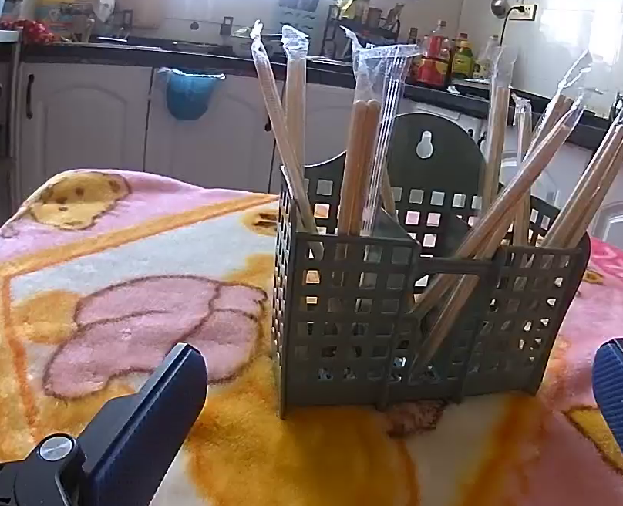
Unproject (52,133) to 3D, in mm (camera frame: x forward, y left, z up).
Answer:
(1225, 777, 329)

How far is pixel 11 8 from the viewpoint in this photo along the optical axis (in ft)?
3.60

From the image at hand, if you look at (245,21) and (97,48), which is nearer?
(97,48)

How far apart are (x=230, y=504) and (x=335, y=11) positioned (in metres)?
1.95

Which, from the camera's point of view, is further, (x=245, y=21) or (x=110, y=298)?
(x=245, y=21)

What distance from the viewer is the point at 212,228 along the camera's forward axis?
1.624 feet

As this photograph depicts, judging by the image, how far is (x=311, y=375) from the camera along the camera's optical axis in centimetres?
25.1

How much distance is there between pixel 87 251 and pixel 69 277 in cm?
5.4

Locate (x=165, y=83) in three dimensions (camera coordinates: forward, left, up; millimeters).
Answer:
(1273, 437, 476)

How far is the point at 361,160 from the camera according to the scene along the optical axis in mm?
188

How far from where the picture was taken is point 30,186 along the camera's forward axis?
1.26 metres

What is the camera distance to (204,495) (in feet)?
0.63

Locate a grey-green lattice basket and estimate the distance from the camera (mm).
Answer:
[425,318], 253 mm

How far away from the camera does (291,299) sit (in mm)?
230

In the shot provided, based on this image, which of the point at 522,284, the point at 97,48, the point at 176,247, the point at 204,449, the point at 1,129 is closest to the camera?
the point at 204,449

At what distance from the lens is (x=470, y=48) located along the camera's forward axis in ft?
5.93

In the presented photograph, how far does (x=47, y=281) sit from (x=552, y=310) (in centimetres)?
36.7

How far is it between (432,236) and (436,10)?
206.0 centimetres
